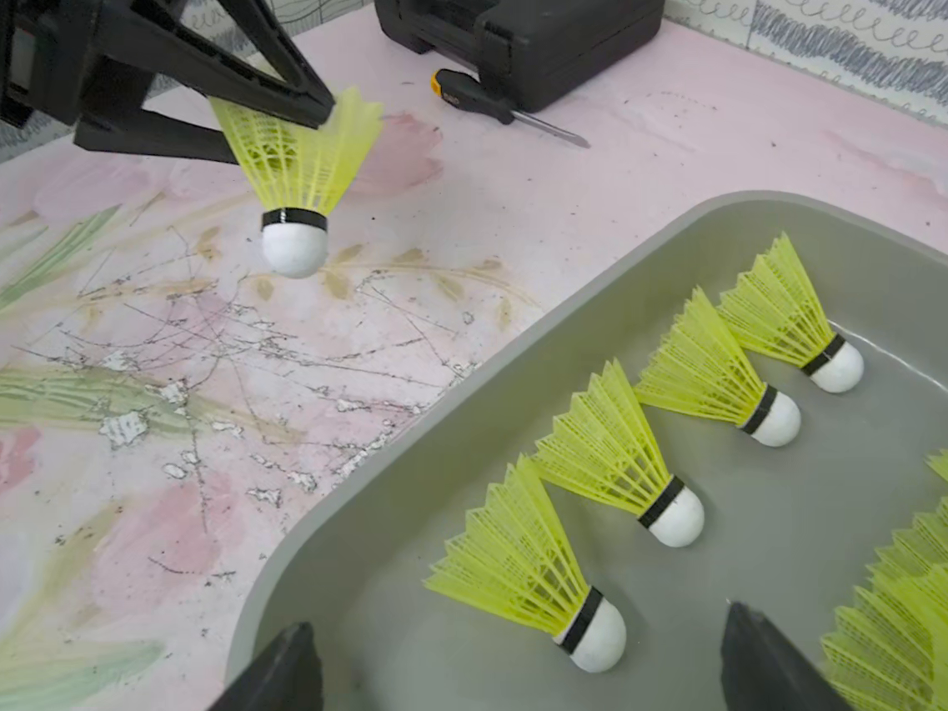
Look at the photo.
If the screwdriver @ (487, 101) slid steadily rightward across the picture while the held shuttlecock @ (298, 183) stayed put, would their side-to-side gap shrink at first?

no

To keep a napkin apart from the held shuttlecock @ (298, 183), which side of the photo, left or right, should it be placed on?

right

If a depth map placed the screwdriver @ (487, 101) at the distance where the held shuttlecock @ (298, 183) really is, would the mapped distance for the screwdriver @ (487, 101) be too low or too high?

too low

